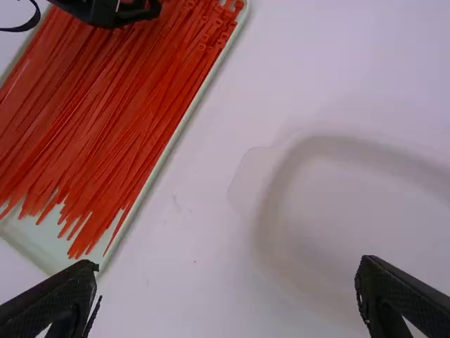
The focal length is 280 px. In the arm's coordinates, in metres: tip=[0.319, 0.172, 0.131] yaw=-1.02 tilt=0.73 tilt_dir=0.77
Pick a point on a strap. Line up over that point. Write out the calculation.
Strap: at (33, 21)
Where the gripper would land: (264, 255)
Gap right in the picture ≈ -0.297 m
Gap up in the picture ≈ 0.303 m
Picture right, in the arm's axes = (cos(yaw), sin(yaw)) = (cos(-1.02), sin(-1.02)) = (0.523, -0.852)
Picture up, in the arm's axes = (-sin(yaw), cos(yaw)) = (0.852, 0.523)
Move = gap right * picture right + gap up * picture up = -0.297 * (0.523, -0.852) + 0.303 * (0.852, 0.523) = (0.103, 0.412) m
Goal = tip + move = (0.319, 0.172) + (0.103, 0.412) = (0.422, 0.584) m
Distance to move = sqrt(0.103^2 + 0.412^2) = 0.425 m
Lined up before the move (within 0.02 m)? 0.425 >= 0.02, so no
